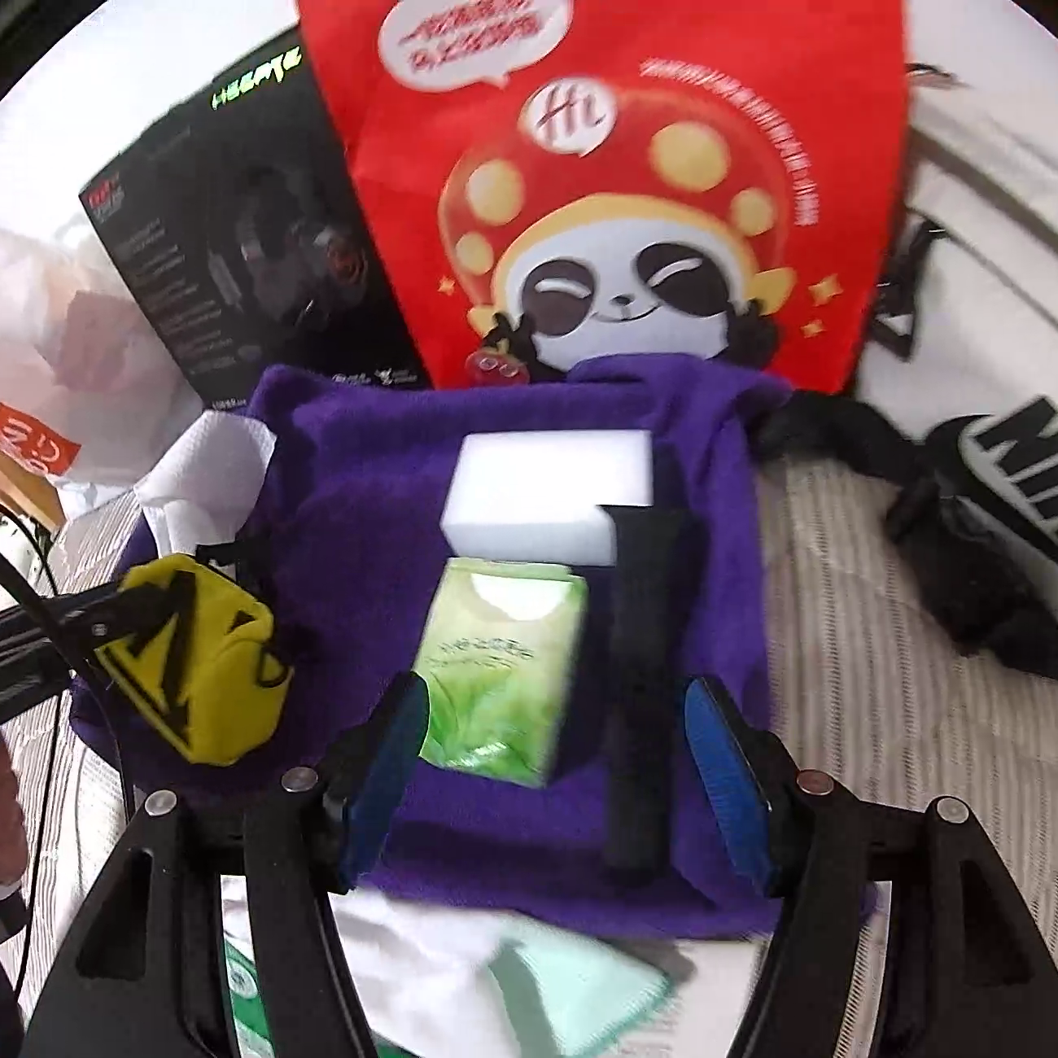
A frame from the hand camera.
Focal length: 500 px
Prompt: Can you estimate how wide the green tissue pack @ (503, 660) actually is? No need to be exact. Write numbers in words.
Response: Six centimetres.

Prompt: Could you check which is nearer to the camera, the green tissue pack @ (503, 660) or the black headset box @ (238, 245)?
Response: The green tissue pack.

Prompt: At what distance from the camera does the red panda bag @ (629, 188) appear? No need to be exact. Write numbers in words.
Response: Sixteen centimetres.

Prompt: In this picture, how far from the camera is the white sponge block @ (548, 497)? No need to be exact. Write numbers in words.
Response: Nineteen centimetres.

